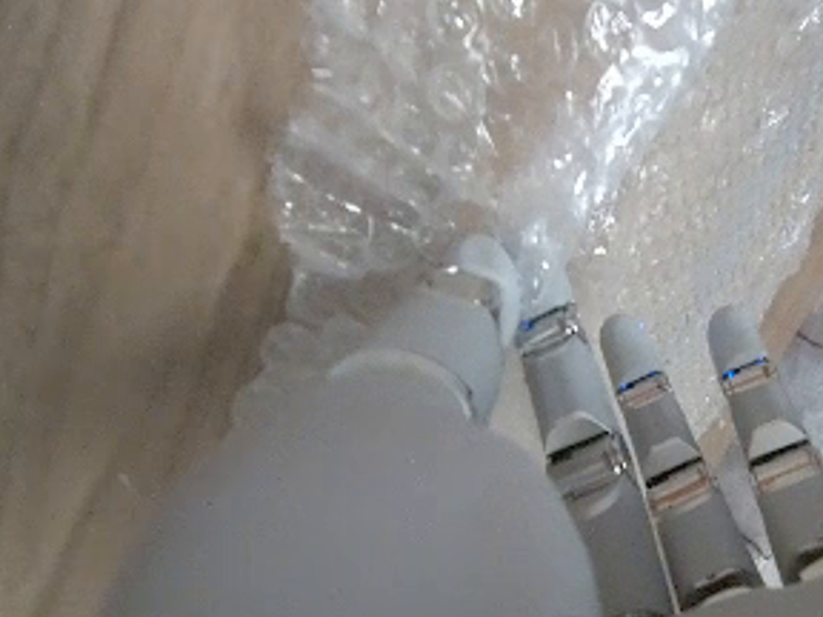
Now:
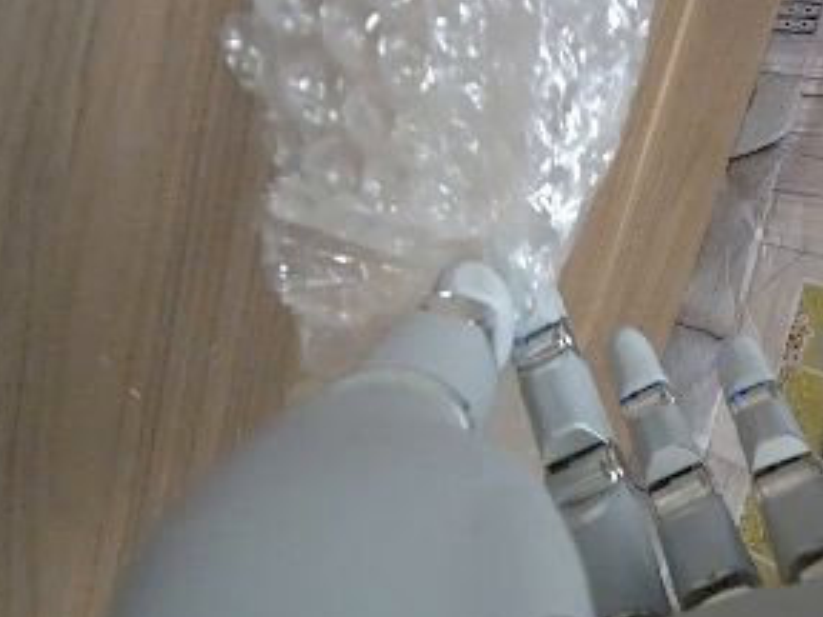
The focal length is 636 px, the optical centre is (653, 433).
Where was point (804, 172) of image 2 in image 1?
out of view
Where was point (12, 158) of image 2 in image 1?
out of view
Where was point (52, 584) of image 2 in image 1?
out of view
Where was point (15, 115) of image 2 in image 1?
out of view
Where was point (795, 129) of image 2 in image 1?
out of view
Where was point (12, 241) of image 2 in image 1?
out of view
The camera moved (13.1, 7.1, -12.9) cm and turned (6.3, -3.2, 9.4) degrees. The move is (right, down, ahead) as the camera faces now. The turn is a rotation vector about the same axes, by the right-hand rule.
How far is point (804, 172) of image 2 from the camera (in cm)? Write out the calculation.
Same point in image 1: out of view, so can't triangulate
Depth ≈ 63.9 cm
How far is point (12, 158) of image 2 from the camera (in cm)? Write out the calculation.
Same point in image 1: out of view, so can't triangulate
Depth ≈ 22.2 cm
